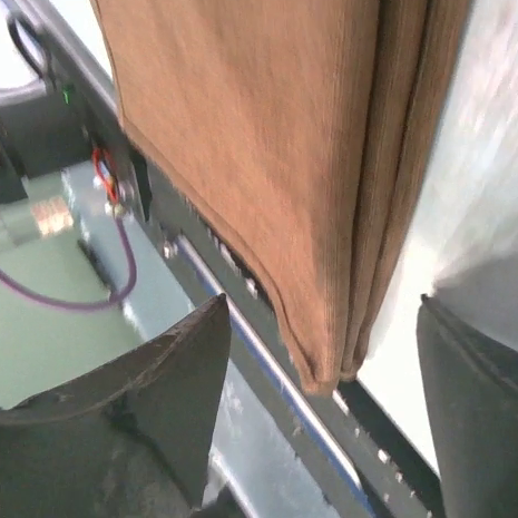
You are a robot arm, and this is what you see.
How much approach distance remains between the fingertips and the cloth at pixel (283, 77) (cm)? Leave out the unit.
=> 4.7
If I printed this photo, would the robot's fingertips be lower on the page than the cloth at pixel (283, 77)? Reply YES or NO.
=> YES
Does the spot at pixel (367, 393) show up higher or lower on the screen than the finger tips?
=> lower
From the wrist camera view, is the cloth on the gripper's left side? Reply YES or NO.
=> YES
